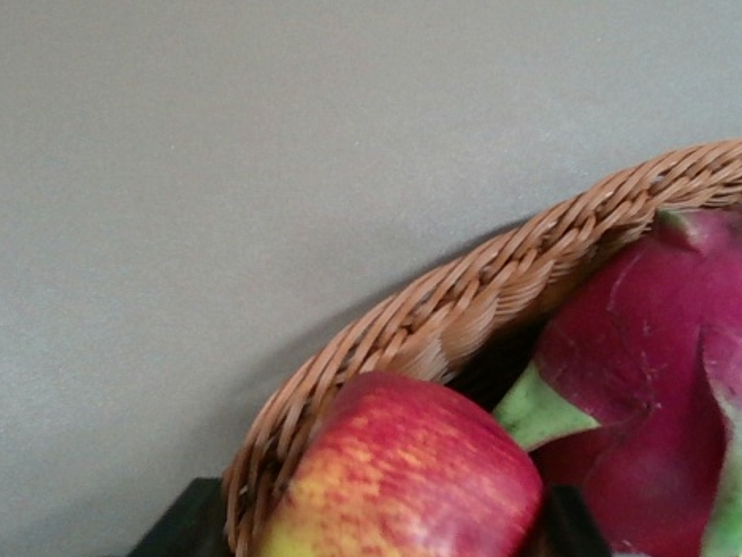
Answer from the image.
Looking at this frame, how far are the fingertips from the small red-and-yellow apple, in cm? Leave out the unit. 4.8
